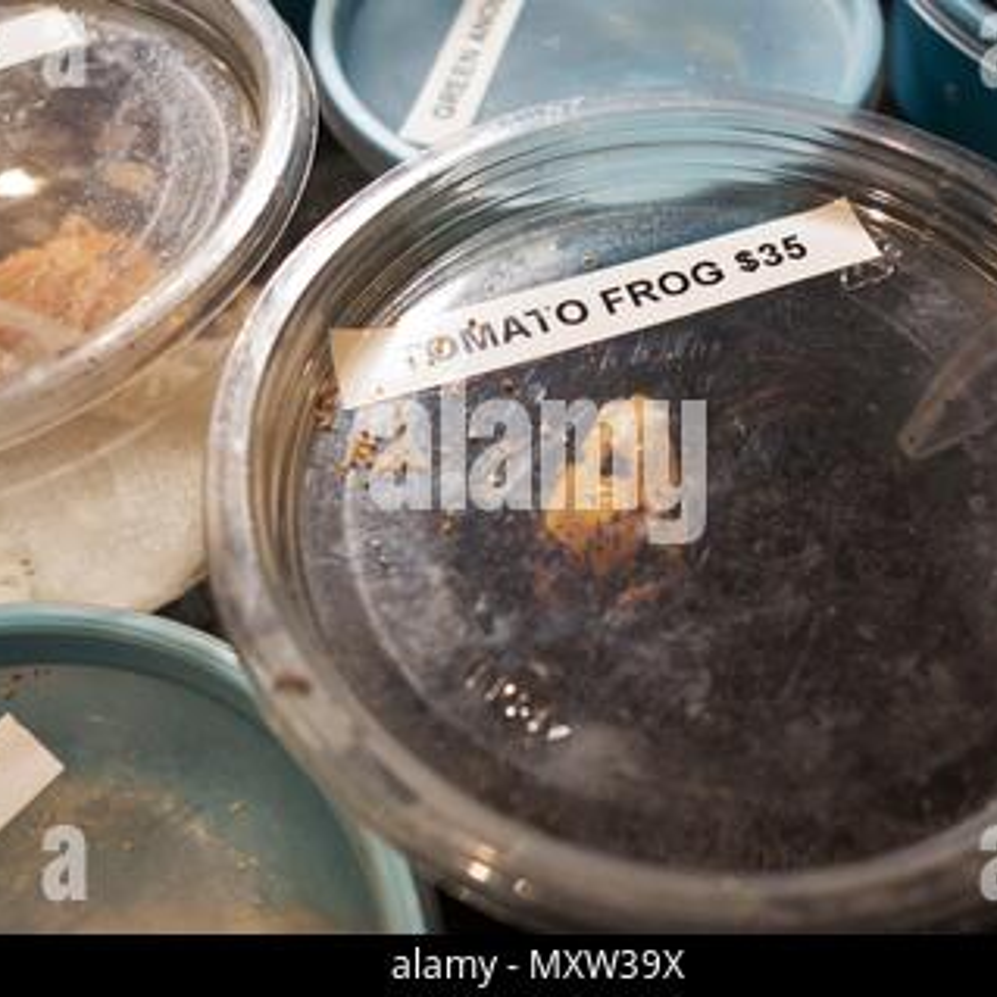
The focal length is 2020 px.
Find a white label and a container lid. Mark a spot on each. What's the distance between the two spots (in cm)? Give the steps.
White label: pixel (595, 307), depth ≈ 24.8 cm
Container lid: pixel (707, 511), depth ≈ 23.2 cm
Gap in the image plane ≈ 2.8 cm
Depth gap = 24.8 - 23.2 = 1.6 cm
Total distance = √(gap in the image plane² + depth gap²) = √(2.8² + 1.6²) = 3.2 cm
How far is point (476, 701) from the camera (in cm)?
22.0
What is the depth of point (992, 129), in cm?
26.6
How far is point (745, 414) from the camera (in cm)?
23.9
